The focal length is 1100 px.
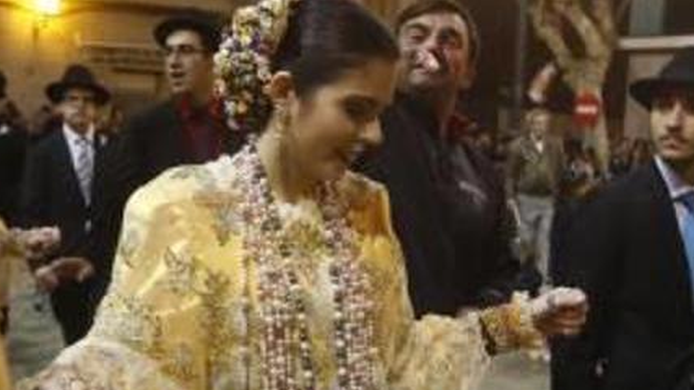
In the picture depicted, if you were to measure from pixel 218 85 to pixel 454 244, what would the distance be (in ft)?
3.55

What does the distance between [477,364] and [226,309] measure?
0.61m

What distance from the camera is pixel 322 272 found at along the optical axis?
226 centimetres

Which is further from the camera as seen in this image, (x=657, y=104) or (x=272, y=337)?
(x=657, y=104)

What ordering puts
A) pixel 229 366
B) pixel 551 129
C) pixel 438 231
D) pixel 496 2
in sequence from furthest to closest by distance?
1. pixel 496 2
2. pixel 551 129
3. pixel 438 231
4. pixel 229 366

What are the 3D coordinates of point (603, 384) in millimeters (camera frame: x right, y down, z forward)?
(760, 564, 3306)

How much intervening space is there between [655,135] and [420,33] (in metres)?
0.85

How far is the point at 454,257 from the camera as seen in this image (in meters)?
3.11

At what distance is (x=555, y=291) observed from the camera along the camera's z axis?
243 cm

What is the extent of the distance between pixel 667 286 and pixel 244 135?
1.49m

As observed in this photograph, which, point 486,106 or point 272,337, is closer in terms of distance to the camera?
point 272,337

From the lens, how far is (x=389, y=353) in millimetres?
2386

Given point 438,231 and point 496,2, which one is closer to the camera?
point 438,231

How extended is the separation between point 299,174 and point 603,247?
4.37ft

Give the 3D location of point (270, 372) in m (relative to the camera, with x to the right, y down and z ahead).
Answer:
(-0.15, 0.35, 2.17)

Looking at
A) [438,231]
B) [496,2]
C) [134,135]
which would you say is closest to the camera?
[438,231]

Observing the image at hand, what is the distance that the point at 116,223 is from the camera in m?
4.15

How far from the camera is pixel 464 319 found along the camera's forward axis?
8.22 feet

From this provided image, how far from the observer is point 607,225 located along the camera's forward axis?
10.8 feet

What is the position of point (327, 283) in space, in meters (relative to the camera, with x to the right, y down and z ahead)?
(-0.04, 0.18, 2.26)

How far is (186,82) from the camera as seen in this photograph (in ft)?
13.4

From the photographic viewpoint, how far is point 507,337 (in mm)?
2455

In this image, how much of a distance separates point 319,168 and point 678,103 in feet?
5.13
